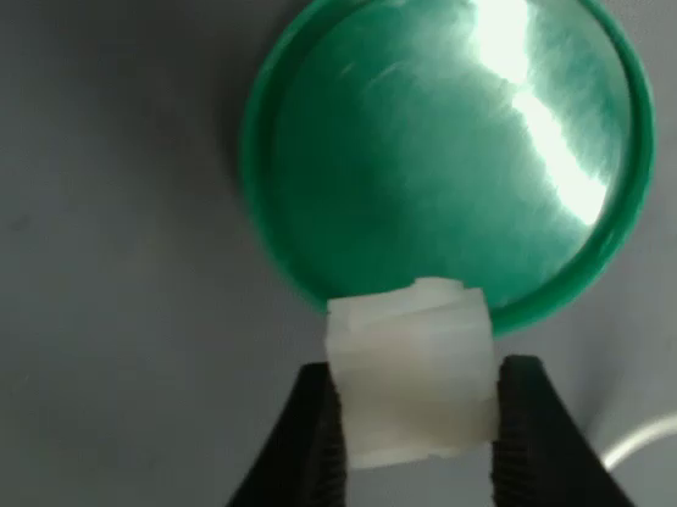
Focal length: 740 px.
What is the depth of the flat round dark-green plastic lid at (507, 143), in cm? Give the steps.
Physical size ≈ 8.2 cm
Edge pixels: (248, 97), (652, 169)
Size in the image = √((652 − 248)² + (169 − 97)²) = 410 px
Depth = focal length × physical size / size in the image = 740 × 8.2 / 410 = 14.8 cm
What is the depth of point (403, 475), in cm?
18.3
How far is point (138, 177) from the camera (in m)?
0.151
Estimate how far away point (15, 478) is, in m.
0.174
